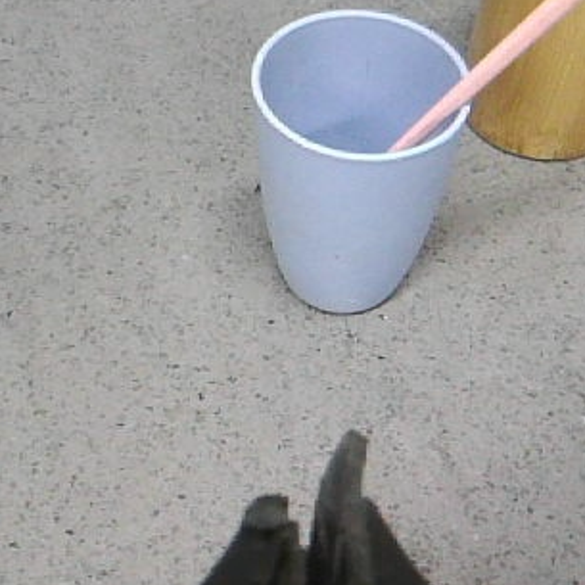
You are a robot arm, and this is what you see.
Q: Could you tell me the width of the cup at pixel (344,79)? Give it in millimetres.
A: 69 mm
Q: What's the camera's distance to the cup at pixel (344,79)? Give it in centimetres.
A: 36.9 cm
